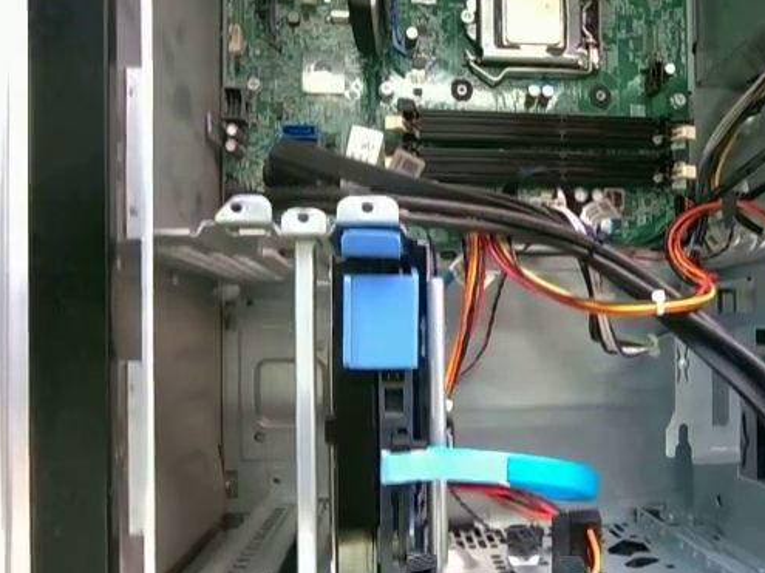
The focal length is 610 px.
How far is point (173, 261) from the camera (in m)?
0.230
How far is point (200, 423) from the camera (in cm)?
27.2
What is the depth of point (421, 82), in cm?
31.5
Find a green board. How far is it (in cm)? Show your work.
Position in the image: (311, 53)
Endpoints: (224, 73), (685, 73)
Apparent span = 685 - 224 = 461 px
Actual span ≈ 24.3 cm
Distance from the camera = focal length × actual span / apparent span = 610 × 24.3 / 461 = 32.2 cm
